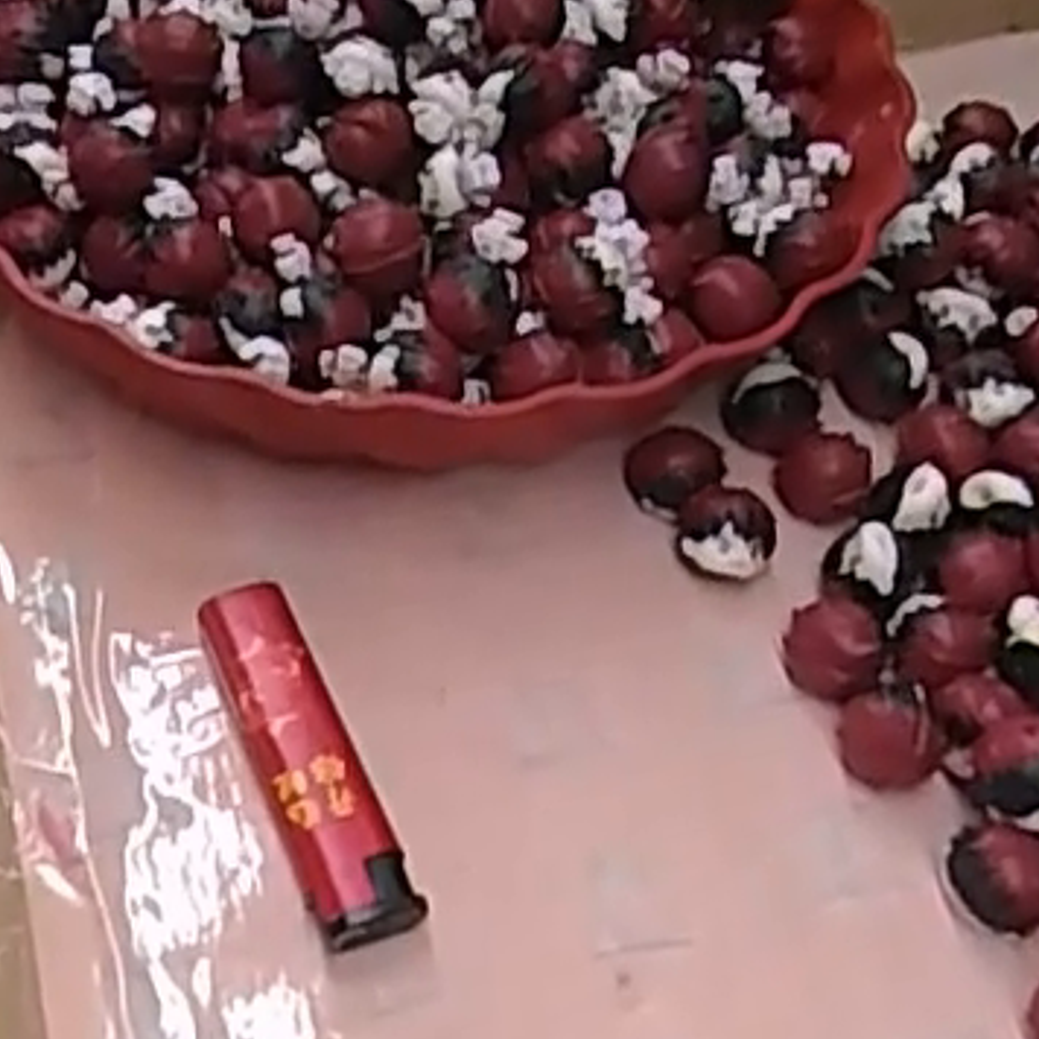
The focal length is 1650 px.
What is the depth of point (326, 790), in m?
0.313
